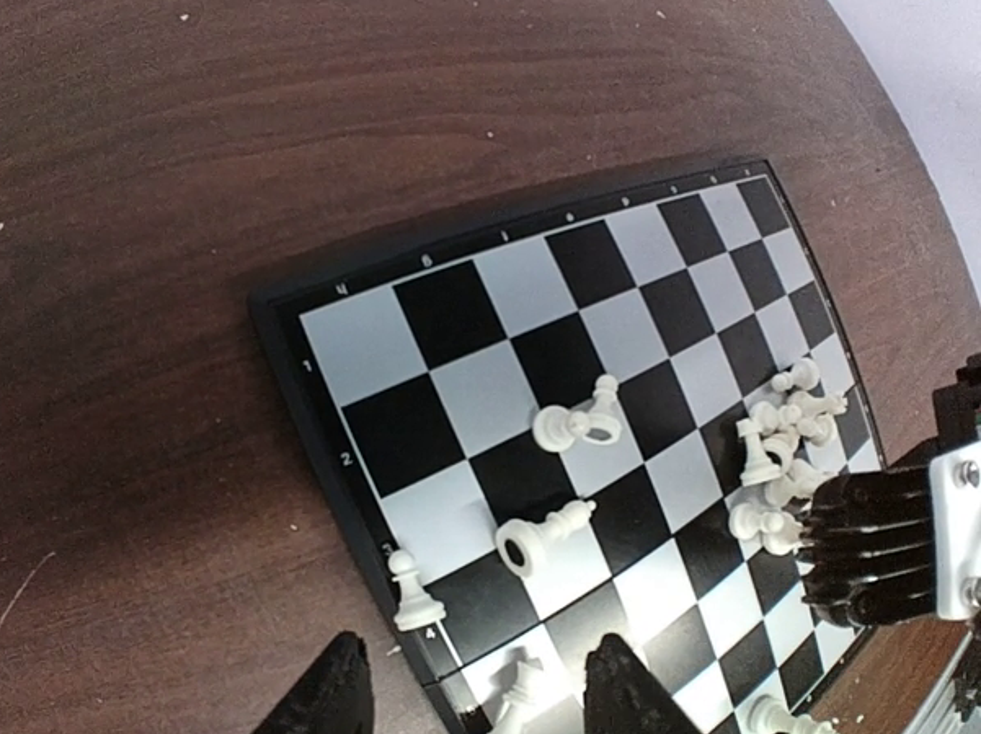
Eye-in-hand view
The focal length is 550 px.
What horizontal-and-vertical displacement aligns the gripper with the board at (417, 351)? Tell me briefly.
Roughly 0.8 inches left and 0.8 inches up.
Fingertips to the white pawn at (417, 612), what's the distance? Answer in a sentence.
That's about 2.5 inches.
How far to the left or right of where the gripper is pointing is the small pawn at (805, 375)? Answer in a sentence.
That's 6.1 inches right.
How much more must the gripper move forward for its fingers to be level with the board at (417, 351)? Answer in a sentence.
I'd say 4.1 inches.
Along the line the hand is pointing, how far ahead of the fingertips does the small pawn at (805, 375) lie? Tell me briefly.
Estimated 5.8 inches.
